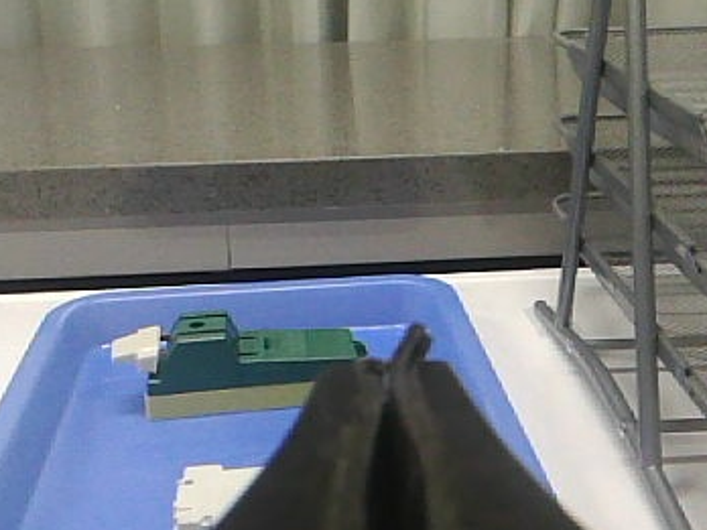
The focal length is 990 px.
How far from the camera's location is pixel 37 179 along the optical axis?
0.727m

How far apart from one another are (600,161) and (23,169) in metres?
0.411

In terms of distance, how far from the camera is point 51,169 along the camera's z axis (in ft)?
2.375

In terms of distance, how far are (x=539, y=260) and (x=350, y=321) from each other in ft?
0.601

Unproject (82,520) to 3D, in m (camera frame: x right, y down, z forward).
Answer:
(-0.126, 0.118, 0.479)

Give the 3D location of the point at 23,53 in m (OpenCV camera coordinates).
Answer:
(-0.397, -0.255, 1.203)

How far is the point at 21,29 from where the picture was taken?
3.911ft

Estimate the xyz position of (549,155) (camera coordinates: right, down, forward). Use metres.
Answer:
(0.146, -0.081, 0.732)

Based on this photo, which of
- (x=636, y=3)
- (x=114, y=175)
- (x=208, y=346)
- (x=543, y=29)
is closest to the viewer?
(x=636, y=3)

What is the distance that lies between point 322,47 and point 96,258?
522mm

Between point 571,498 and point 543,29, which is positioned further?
point 543,29

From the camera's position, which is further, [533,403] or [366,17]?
[366,17]

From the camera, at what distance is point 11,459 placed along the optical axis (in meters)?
0.491

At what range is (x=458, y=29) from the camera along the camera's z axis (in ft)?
3.771

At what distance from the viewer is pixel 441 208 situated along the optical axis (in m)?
0.748

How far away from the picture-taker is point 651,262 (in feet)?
1.533

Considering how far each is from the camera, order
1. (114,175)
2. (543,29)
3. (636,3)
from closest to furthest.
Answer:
(636,3) < (114,175) < (543,29)

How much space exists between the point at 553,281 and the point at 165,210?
0.292m

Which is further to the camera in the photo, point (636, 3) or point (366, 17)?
point (366, 17)

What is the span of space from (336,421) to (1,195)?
680mm

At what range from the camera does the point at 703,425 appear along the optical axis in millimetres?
514

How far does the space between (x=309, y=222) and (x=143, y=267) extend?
0.131 m

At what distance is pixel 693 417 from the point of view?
529mm
